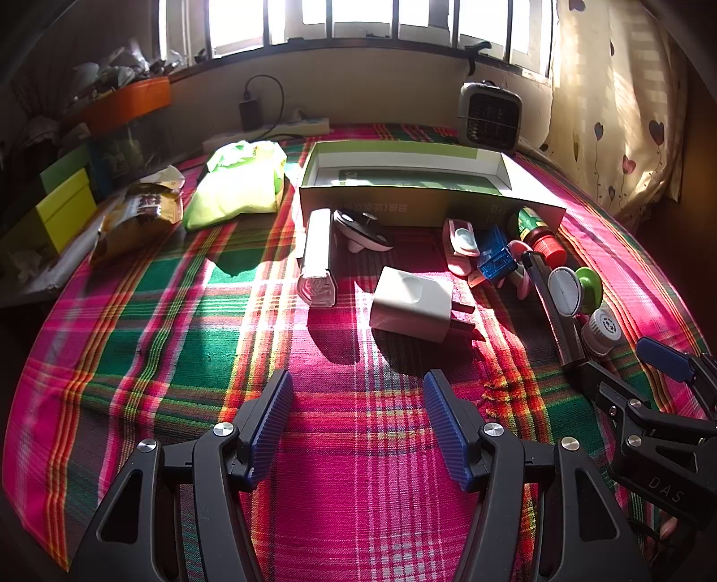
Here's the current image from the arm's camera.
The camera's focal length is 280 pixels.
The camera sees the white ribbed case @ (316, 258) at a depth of 0.150 m.
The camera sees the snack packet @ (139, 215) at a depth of 0.194 m.
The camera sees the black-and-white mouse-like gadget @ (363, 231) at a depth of 0.172 m.
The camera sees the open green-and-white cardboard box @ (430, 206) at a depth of 0.199 m.
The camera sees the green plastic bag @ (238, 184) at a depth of 0.202 m.
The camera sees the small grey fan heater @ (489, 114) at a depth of 0.356 m.
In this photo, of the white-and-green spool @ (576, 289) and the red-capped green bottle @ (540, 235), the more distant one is the red-capped green bottle.
